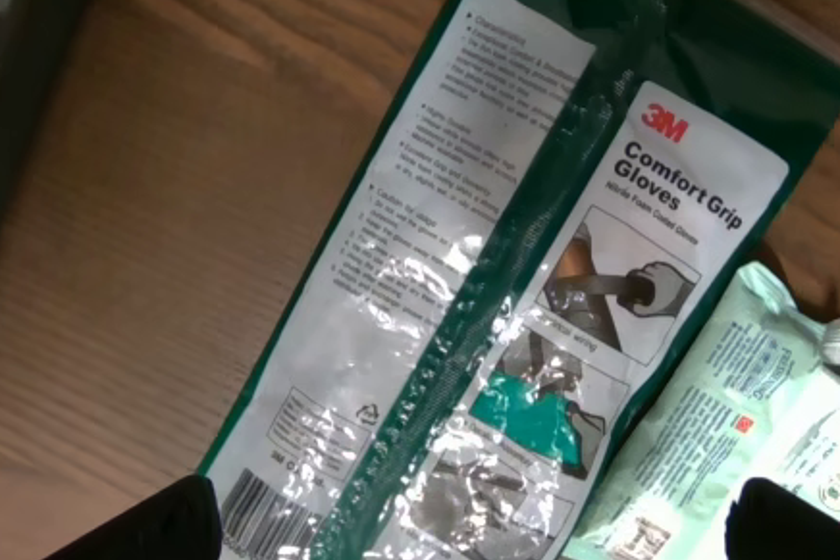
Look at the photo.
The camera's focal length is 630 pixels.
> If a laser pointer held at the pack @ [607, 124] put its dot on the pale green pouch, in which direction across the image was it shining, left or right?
Right
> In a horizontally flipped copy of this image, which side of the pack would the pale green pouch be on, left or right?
Left
